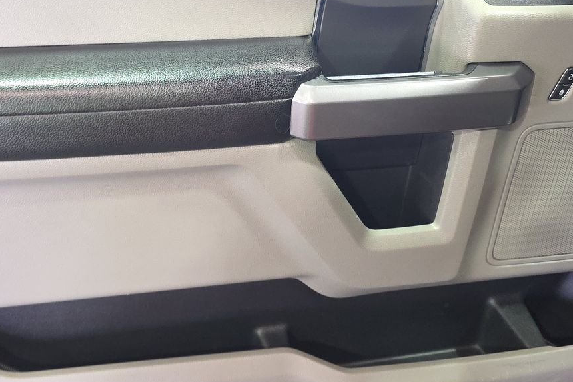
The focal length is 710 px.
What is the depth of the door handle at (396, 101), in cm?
73.2
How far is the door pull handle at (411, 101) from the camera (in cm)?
73.2
